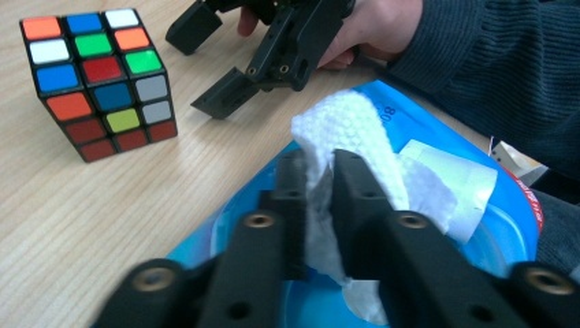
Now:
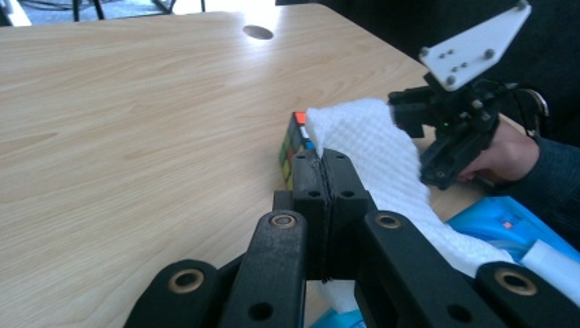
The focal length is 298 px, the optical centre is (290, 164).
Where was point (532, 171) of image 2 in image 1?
[417, 33]
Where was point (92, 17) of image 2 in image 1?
out of view
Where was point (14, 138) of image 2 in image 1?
out of view
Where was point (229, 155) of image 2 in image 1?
out of view
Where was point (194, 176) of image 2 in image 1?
out of view
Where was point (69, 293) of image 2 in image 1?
out of view
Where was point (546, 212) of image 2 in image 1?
[442, 83]
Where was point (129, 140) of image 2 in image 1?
out of view
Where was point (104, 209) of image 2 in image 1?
out of view
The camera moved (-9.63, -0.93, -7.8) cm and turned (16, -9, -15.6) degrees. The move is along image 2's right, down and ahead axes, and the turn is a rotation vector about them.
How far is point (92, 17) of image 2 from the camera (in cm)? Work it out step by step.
Match in image 1: out of view, so can't triangulate
Estimated depth ≈ 121.3 cm
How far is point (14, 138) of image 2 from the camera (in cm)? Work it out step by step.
Match in image 1: out of view, so can't triangulate
Estimated depth ≈ 24.0 cm
